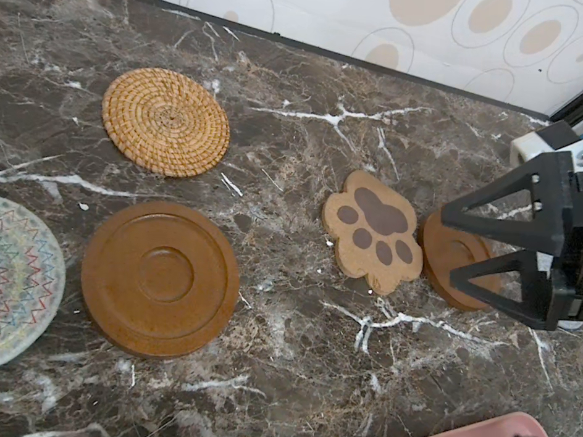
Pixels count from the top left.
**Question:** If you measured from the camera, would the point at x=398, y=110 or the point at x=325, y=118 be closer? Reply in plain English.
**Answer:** Looks like the point at x=325, y=118.

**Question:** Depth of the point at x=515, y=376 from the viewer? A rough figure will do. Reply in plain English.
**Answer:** Maybe 419 mm.

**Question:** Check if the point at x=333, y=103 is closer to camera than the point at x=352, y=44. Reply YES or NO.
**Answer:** YES

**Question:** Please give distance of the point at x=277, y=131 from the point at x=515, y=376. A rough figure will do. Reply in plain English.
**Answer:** Straight line: 339 mm.

